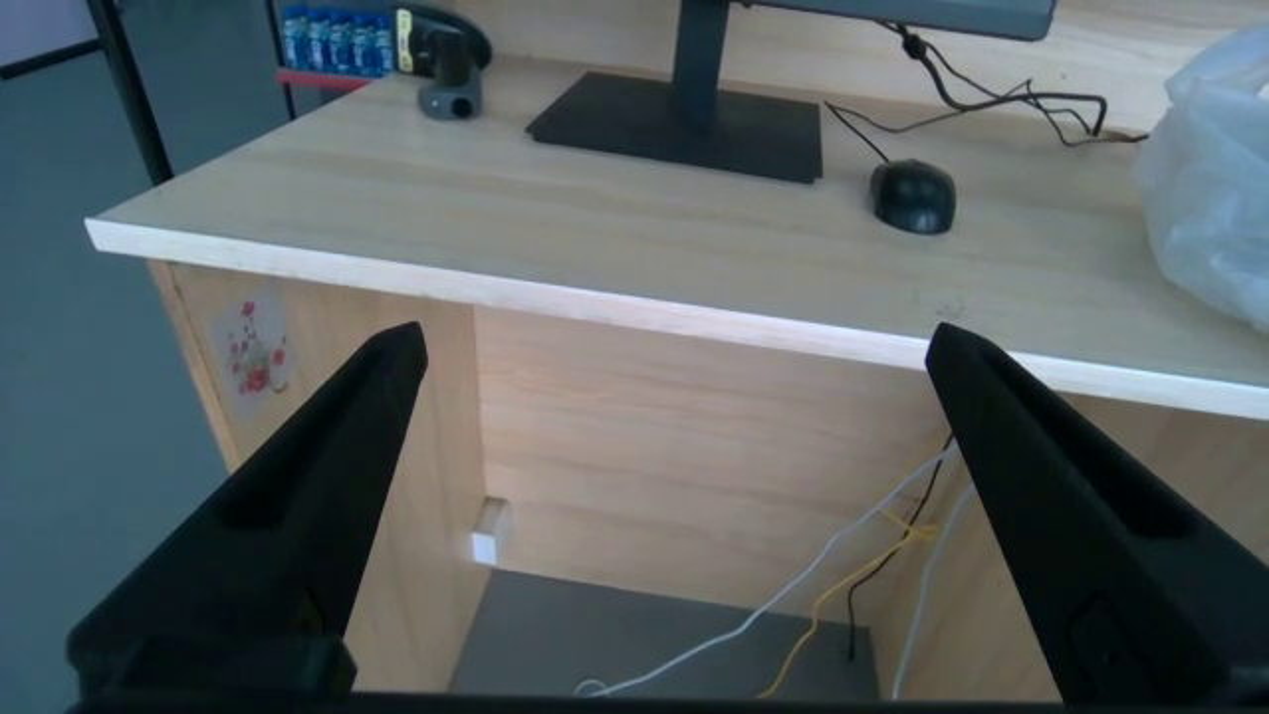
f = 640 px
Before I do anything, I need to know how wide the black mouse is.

Around 5.2cm.

